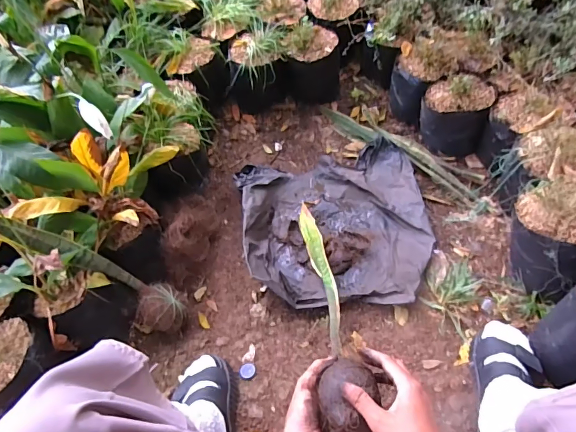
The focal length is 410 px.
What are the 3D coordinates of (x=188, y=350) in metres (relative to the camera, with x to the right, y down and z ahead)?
(-0.205, 0.278, 0.838)

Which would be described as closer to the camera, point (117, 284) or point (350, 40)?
point (117, 284)

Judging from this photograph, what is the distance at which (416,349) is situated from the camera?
2.512 feet

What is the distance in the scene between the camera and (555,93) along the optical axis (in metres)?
0.92

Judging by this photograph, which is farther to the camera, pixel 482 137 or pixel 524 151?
pixel 482 137

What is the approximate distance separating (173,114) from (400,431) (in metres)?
0.85

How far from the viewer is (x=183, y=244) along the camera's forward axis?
88.1cm

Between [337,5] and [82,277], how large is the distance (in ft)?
3.19

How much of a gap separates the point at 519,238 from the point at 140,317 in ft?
2.53

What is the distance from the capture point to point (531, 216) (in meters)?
0.73

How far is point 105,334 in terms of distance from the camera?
844 millimetres

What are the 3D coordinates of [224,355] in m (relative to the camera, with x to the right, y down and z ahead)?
(-0.128, 0.281, 0.815)

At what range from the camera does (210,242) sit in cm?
98.7

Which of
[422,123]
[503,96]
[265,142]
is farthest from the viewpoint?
[265,142]

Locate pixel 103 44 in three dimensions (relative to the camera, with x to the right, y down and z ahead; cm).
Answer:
(-49.4, -45.9, 108.4)

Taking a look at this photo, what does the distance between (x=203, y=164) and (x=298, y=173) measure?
250 mm

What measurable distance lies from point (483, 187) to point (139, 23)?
99.1cm

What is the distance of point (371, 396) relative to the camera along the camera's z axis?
426 millimetres

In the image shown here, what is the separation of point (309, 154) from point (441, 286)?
50.9 centimetres

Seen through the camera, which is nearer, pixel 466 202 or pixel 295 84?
pixel 466 202

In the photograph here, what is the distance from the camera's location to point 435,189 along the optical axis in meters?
1.01

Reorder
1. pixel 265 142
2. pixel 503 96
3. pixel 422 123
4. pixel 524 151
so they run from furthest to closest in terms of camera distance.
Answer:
pixel 265 142 > pixel 422 123 > pixel 503 96 > pixel 524 151

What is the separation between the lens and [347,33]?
1.06 metres
